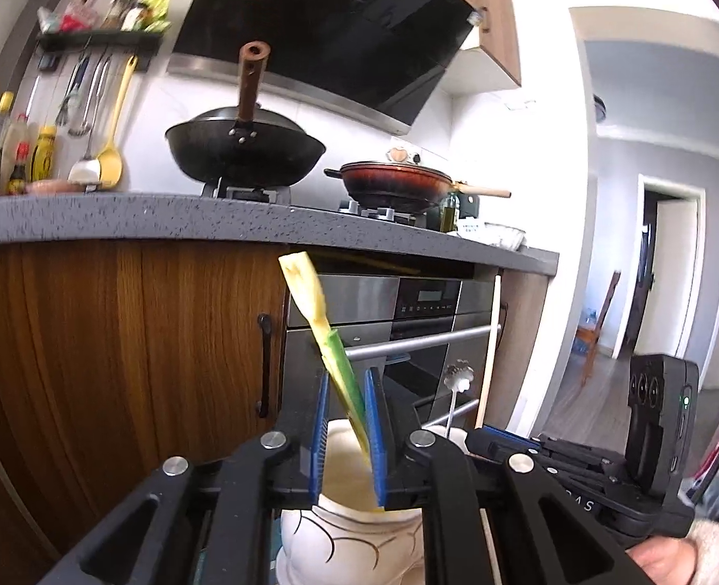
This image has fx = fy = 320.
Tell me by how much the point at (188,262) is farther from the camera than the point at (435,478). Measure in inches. approx. 10.1 inches
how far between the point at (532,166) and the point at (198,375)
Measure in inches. approx. 50.7 inches
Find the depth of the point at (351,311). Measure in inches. approx. 19.1 inches
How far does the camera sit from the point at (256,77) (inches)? approx. 12.5 inches
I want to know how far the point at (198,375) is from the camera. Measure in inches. approx. 13.9 inches
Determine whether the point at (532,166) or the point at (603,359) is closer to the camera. the point at (532,166)
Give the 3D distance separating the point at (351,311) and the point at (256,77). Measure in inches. approx. 14.3 inches
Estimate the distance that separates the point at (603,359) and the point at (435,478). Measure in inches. approx. 144.8 inches
